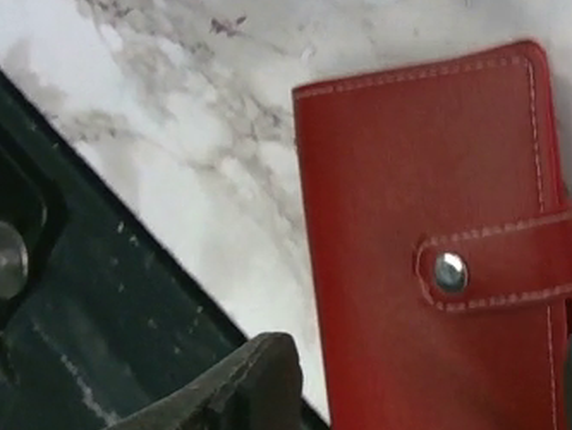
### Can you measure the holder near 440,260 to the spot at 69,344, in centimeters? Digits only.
17.7

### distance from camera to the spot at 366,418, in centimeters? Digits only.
20.0

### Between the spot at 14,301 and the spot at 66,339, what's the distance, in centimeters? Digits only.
2.9

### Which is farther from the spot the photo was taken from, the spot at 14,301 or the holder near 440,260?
spot at 14,301

